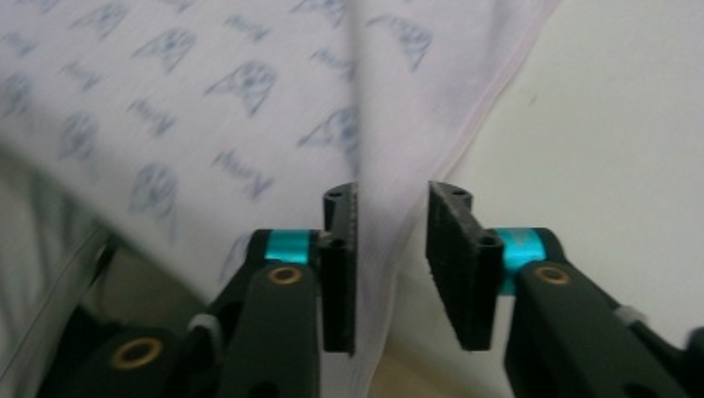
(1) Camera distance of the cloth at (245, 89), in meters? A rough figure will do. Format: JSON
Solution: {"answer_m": 0.16}
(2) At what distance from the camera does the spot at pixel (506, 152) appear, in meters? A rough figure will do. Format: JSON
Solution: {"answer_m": 0.13}
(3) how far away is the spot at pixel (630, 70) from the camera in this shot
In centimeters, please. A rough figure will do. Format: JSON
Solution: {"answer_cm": 14}
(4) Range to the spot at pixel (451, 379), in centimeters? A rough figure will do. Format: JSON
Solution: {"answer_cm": 11}
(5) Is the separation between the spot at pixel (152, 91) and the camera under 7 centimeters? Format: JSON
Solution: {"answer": false}
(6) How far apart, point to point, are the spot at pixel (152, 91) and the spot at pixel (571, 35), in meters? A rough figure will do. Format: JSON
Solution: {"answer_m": 0.18}
